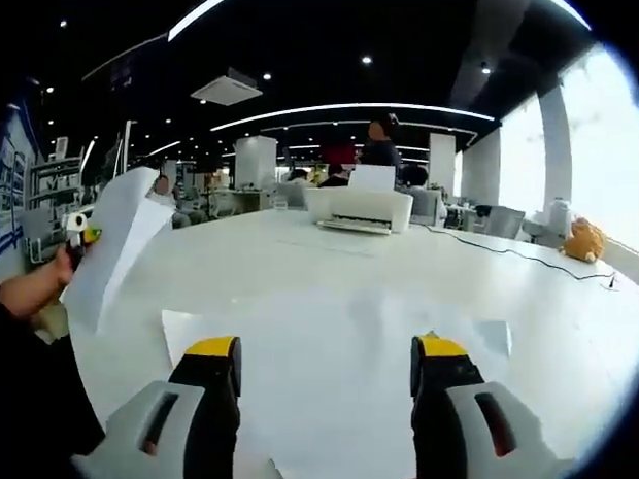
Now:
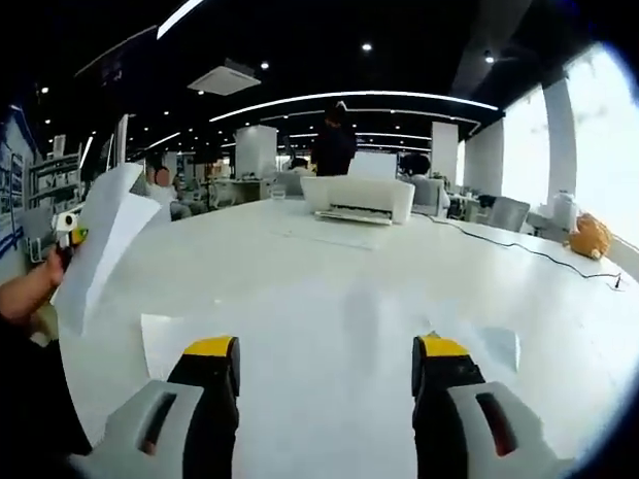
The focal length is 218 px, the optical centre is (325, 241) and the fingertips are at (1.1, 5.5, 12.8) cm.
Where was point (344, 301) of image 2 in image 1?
[346, 305]
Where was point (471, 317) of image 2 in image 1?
[469, 317]
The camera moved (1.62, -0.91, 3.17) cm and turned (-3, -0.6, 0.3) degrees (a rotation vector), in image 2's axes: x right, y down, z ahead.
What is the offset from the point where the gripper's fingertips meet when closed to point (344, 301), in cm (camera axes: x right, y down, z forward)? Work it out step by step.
Same point in image 1: (346, 305)
Lens distortion: small
With the camera's turn undone = (346, 305) rotated by (3, 0.6, -0.3) degrees = (348, 293)
Disparity in y = 293 - 301 = -8 px, too small to triangulate
Depth: about 28.4 cm
Right of the camera: about 2.6 cm
Down from the camera: about 8.1 cm
Offset = (right, down, depth) - fingertips = (2.6, 8.1, 28.4) - (1.1, 5.5, 12.8) = (1.5, 2.6, 15.6) cm
Between the fingers? no
